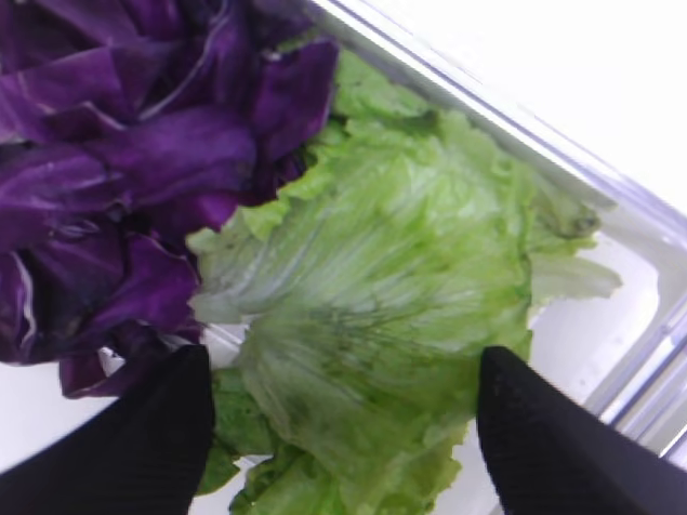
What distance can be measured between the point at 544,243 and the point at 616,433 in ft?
0.182

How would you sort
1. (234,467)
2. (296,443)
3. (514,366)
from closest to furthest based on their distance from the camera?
(514,366) < (296,443) < (234,467)

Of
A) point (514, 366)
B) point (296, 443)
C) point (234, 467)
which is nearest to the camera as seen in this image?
point (514, 366)

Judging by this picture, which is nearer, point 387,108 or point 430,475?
point 387,108

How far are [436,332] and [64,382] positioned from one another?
0.108 metres

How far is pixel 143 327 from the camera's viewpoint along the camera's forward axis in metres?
0.152

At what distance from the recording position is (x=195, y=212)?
4.94 inches

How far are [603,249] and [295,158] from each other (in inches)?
3.54

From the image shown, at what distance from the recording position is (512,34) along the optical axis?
14.0cm

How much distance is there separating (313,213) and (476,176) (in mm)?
38

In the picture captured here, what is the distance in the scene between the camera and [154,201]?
0.122m

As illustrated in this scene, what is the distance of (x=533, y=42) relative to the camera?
14.0 centimetres

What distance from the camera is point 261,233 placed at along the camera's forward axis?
0.118 meters

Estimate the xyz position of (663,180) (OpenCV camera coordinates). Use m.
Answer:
(0.089, -0.022, 0.147)

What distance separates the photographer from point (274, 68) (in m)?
0.119

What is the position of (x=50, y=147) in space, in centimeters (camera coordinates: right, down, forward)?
(-7.0, -2.6, 12.7)

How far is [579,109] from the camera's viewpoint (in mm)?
144

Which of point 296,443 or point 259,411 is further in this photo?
point 259,411

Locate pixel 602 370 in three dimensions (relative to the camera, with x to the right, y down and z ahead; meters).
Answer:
(0.077, 0.034, 0.160)

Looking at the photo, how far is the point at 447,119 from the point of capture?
11.6 centimetres

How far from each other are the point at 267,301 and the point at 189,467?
1.64 inches

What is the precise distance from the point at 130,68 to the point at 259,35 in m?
0.028

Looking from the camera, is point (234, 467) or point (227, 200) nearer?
point (227, 200)
